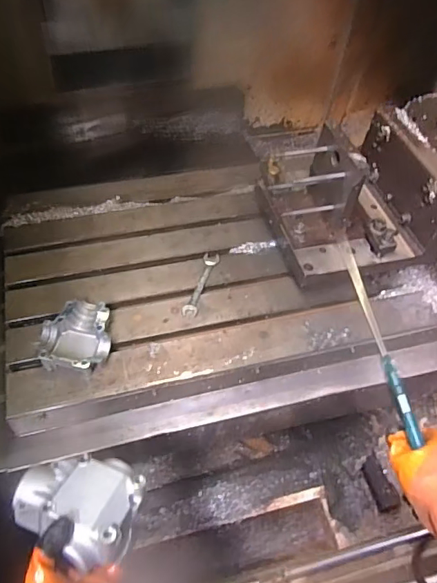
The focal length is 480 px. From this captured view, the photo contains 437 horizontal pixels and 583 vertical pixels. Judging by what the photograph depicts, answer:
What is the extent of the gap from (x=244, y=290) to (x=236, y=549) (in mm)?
870

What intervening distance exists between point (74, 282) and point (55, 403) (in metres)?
0.288

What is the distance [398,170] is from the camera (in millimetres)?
1022

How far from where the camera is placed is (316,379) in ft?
3.438

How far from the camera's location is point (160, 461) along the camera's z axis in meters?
1.382

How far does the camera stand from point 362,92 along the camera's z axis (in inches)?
88.40

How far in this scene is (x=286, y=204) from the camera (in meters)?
1.053

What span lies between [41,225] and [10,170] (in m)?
1.035

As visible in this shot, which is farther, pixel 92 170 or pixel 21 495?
pixel 92 170

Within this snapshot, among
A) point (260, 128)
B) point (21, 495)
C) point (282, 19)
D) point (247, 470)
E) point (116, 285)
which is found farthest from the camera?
point (260, 128)

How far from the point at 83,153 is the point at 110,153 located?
0.118 metres

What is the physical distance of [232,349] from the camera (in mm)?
981

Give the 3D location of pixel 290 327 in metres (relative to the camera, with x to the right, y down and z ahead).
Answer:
(0.149, 0.074, 1.013)

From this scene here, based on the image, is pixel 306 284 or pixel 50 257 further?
pixel 50 257

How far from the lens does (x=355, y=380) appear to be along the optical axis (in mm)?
1057

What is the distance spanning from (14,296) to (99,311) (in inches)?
8.08

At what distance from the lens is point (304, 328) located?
1010 millimetres

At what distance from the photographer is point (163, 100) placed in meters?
1.974

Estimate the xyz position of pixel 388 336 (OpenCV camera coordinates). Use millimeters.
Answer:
(366, 98, 1056)

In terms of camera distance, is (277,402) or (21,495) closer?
(21,495)

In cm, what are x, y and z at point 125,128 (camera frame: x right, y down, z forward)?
(-40.6, -71.4, 208.2)

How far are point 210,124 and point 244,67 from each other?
0.275m

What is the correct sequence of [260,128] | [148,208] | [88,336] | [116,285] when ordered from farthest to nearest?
1. [260,128]
2. [148,208]
3. [116,285]
4. [88,336]
